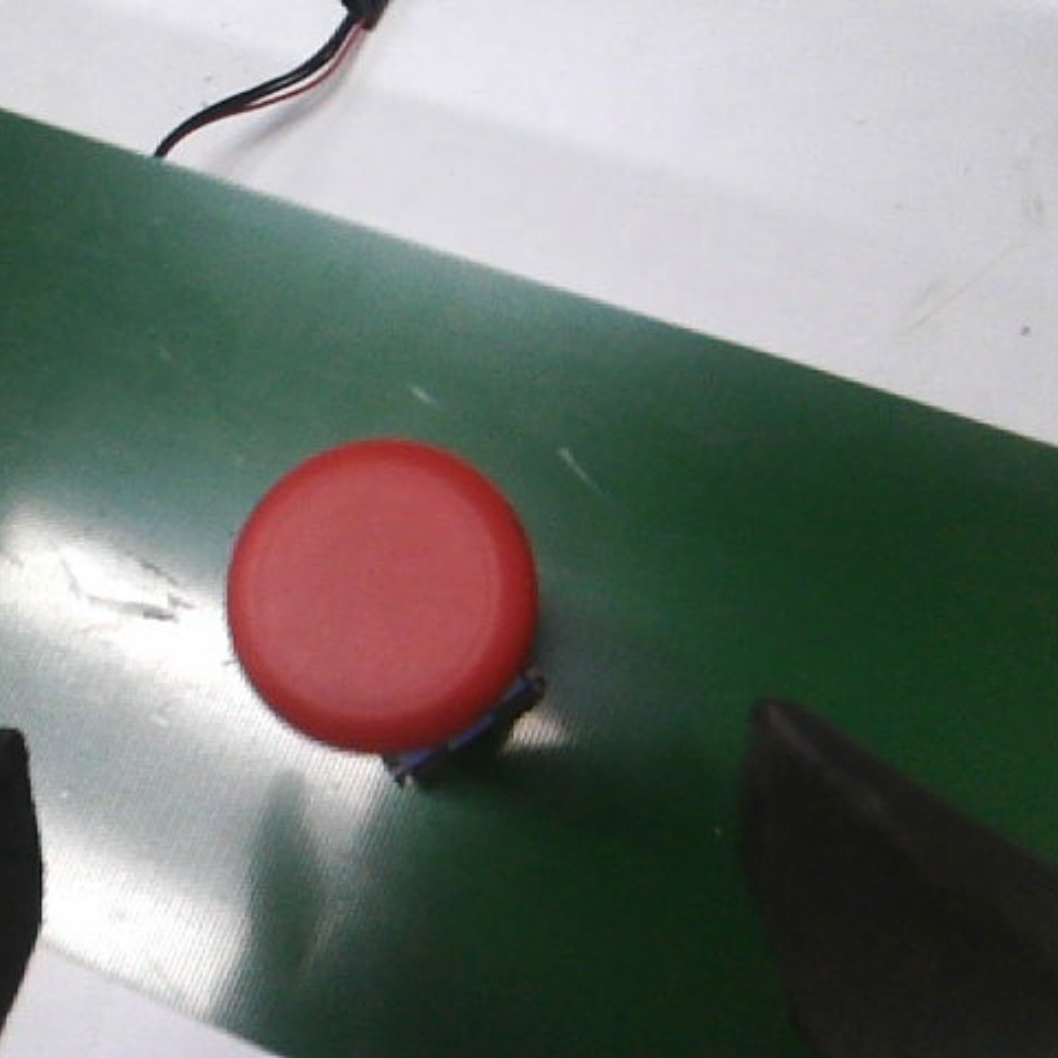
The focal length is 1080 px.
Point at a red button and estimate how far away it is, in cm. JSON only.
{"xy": [380, 583], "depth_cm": 11.6}
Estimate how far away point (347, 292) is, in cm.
22.0
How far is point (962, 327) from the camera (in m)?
0.28
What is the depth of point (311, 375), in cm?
21.6
